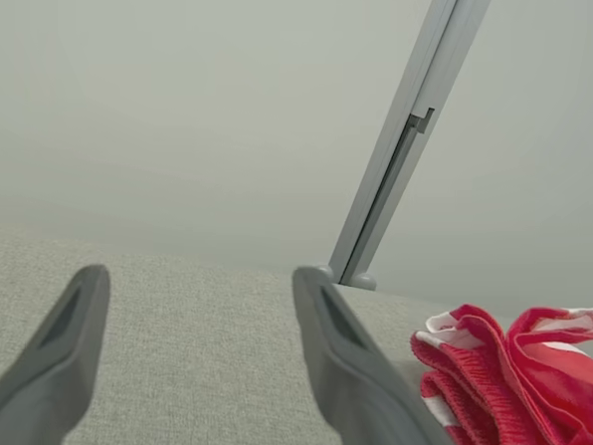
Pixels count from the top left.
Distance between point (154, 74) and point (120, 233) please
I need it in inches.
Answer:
about 9.3 in
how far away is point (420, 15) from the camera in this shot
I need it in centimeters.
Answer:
about 65.0 cm
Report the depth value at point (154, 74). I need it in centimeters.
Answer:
about 62.3 cm
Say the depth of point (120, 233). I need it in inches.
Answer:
about 27.6 in
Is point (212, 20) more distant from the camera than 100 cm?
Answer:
no
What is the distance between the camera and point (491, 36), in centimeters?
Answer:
about 67.7 cm
